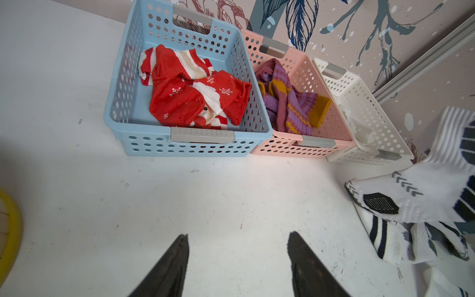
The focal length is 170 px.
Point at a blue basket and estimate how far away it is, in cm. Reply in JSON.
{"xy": [200, 140], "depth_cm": 20.8}
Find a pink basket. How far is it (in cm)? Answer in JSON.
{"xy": [309, 75], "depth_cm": 45.8}
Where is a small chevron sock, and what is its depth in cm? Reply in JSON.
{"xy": [429, 192], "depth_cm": 24.9}
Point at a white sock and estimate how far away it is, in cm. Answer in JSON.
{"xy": [433, 274], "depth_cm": 31.7}
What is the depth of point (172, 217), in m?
0.222
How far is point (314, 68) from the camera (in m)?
0.450
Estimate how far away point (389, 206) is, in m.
0.292
